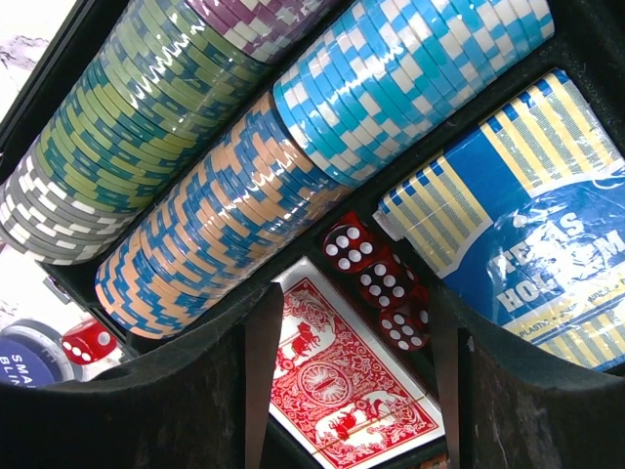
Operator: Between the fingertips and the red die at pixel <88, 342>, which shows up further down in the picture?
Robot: The red die at pixel <88, 342>.
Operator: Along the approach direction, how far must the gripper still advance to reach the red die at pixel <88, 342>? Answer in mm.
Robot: About 11 mm.
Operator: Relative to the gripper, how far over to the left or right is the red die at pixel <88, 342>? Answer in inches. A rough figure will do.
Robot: Left by 5 in.
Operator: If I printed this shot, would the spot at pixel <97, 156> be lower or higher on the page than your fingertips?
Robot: Higher.
